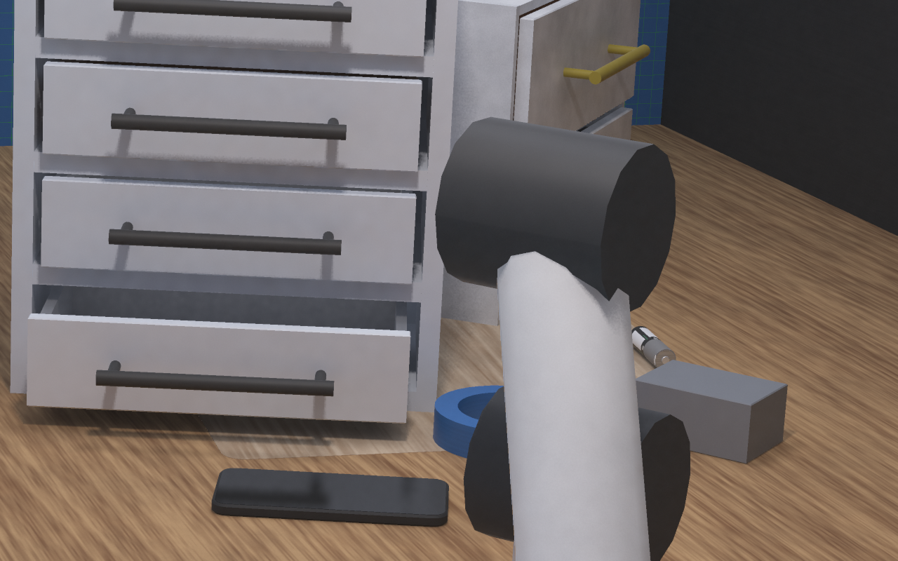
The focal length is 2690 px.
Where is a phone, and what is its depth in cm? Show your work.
Position in the image: (331, 497)
Edges: (214, 490), (448, 503)
Size in pixels = sqrt((448 - 214)^2 + (503 - 490)^2) = 234 px
True size: about 15.5 cm
Depth = focal length * true size / size in pixels = 2690 * 15.5 / 234 = 178.2 cm
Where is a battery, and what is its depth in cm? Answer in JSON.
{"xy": [651, 346], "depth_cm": 214.1}
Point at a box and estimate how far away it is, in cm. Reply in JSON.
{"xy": [718, 408], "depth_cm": 192.3}
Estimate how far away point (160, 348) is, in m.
1.899
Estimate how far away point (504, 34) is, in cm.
216.9
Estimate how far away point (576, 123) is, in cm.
232.8
